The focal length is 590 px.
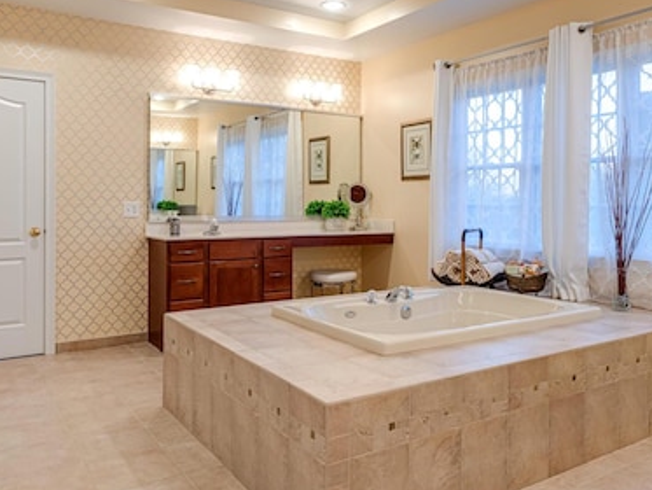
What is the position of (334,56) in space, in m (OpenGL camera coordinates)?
(0.09, 1.79, -5.52)

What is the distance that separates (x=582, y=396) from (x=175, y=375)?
1.98 metres

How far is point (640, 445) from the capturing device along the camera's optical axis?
9.10ft

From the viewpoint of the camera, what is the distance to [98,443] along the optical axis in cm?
289

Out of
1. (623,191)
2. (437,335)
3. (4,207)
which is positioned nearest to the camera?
(437,335)

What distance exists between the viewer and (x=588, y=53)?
356 centimetres

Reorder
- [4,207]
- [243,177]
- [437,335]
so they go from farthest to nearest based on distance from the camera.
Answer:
[243,177], [4,207], [437,335]

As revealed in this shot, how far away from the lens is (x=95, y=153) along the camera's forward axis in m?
4.52

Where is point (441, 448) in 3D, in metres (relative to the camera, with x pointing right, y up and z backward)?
(0.41, -0.71, -2.15)

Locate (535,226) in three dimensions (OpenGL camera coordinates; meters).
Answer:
(1.46, 0.13, -4.06)

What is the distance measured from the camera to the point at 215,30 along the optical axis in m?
4.69

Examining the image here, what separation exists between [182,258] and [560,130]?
2.76 meters

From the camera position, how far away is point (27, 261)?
4341 mm

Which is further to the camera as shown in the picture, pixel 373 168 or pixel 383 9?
pixel 373 168

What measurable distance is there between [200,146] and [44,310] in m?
1.69

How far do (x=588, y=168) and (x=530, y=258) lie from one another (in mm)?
778

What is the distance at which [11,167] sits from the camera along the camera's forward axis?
4228 mm

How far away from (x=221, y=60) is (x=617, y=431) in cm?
398

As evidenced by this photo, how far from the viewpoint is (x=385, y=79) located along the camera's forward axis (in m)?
5.43

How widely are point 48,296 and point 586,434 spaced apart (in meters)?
3.65

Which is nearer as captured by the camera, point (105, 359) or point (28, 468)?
point (28, 468)

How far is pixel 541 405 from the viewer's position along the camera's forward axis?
243 cm

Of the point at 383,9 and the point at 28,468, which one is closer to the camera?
the point at 28,468
